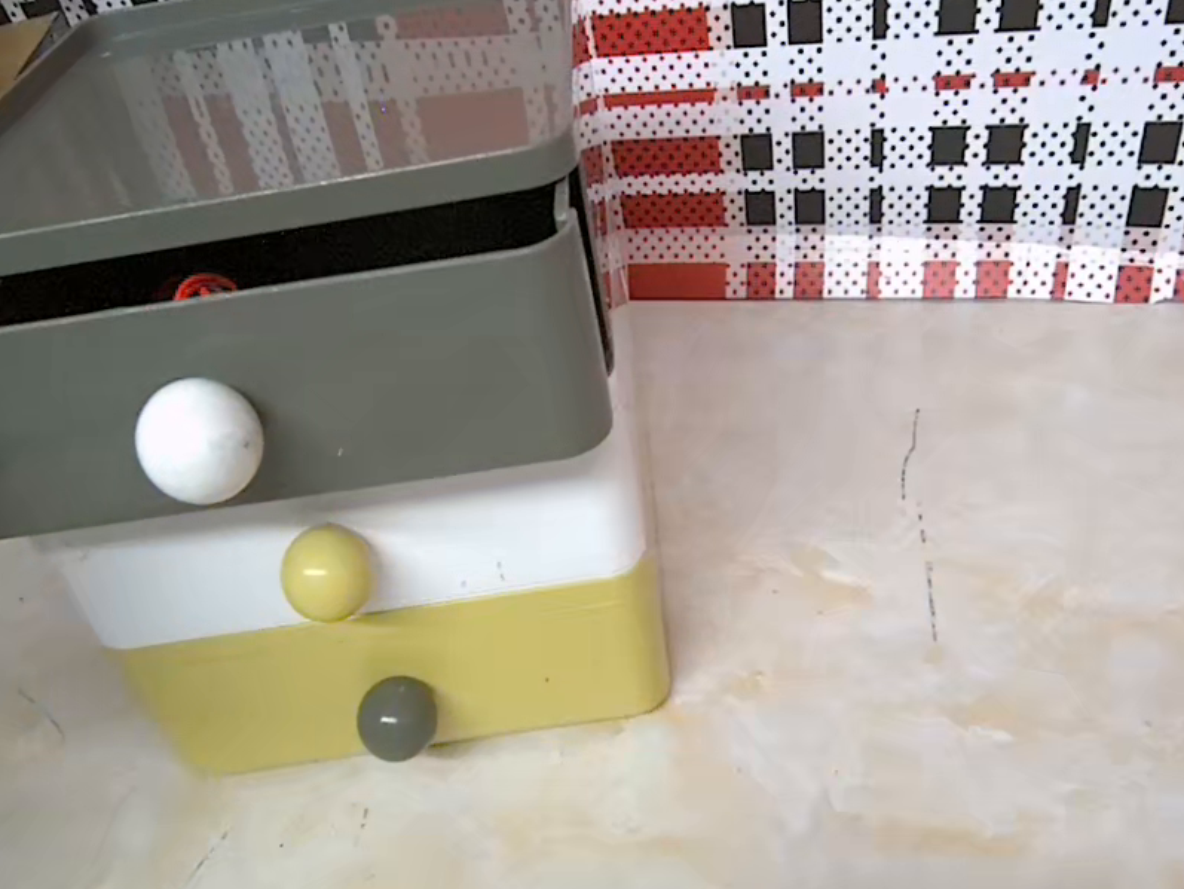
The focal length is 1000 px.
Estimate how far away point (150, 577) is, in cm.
33.1
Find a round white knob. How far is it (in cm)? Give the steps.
Location: (195, 434)
Edge pixels: (171, 495), (226, 385)
Span in pixels = √((226 - 171)² + (495 - 385)²) = 123 px
Actual span ≈ 3.1 cm
Depth = focal length × actual span / span in pixels = 1000 × 3.1 / 123 = 25.2 cm
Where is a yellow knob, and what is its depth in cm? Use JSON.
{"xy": [324, 571], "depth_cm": 31.0}
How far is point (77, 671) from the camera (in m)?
0.460
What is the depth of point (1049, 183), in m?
0.566
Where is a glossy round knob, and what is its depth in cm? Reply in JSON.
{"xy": [403, 706], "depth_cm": 36.0}
